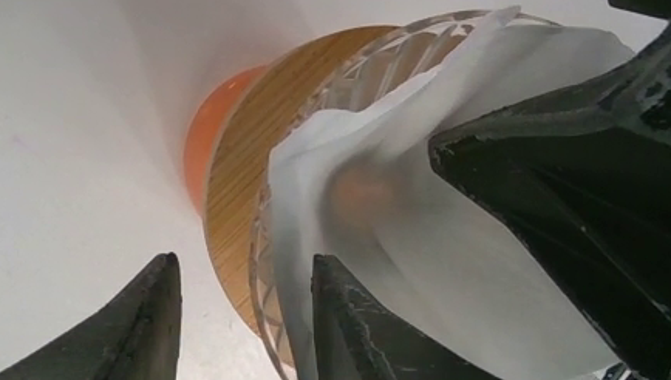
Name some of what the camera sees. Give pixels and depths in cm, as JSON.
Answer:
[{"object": "white paper coffee filter", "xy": [413, 224], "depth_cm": 16.8}]

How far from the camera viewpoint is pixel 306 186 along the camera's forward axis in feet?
0.473

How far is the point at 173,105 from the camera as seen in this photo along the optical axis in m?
0.301

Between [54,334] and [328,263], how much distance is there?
21.5 centimetres

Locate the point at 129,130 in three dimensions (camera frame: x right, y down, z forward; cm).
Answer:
(-9.5, -2.7, 29.7)

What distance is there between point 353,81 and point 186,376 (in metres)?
0.228

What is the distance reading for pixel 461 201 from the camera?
179mm

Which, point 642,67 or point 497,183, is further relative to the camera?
point 497,183

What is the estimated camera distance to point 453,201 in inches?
7.00

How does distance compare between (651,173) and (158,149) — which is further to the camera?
(158,149)

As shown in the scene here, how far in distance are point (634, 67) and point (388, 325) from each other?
2.35 inches

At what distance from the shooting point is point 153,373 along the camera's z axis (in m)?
0.099

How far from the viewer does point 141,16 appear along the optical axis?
29.1cm

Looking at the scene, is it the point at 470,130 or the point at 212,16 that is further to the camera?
the point at 212,16

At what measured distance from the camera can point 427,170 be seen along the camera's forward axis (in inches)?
6.78

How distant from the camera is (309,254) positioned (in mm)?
147

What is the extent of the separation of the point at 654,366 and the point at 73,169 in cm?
24.1

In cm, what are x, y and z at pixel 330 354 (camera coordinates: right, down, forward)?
(-0.1, 2.8, 11.2)
